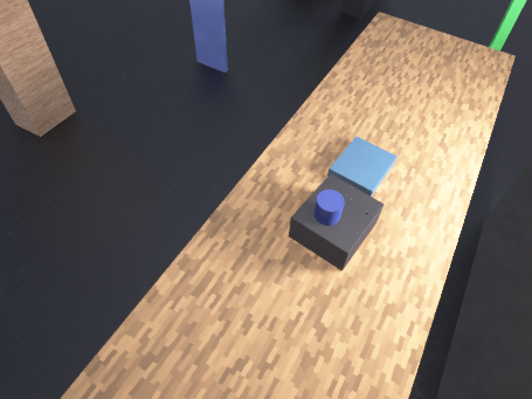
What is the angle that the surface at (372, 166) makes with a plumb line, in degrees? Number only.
90
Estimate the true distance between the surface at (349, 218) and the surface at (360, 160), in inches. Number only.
9
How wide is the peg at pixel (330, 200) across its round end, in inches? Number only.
2
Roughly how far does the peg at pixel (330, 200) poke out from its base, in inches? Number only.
2
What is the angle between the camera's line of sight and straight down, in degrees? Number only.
37
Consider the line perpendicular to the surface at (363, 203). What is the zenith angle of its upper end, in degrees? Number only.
0
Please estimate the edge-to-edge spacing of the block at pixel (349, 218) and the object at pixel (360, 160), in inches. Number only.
2
